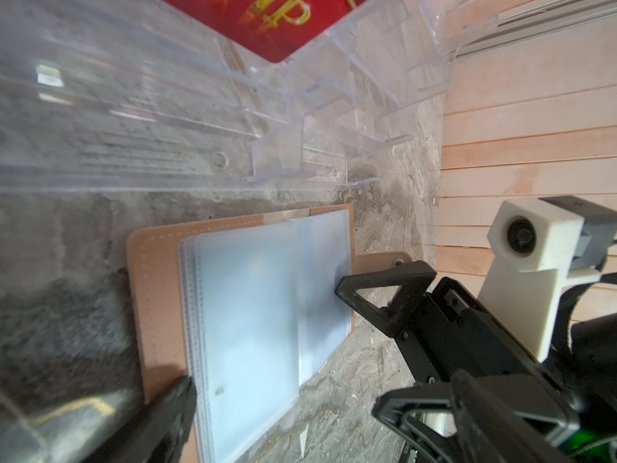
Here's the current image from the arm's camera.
the spot at 362,111 camera range - 0.222 meters
depth of the spot at 162,194 - 0.095 meters
range delta the spot at 546,75 minus the spot at 229,386 - 0.407 meters
the spot at 376,211/the spot at 120,434 closer to camera - the spot at 120,434
sensor-to-spot at 553,285 distance - 0.117 meters
the spot at 546,75 to the spot at 120,434 dist - 0.795 meters
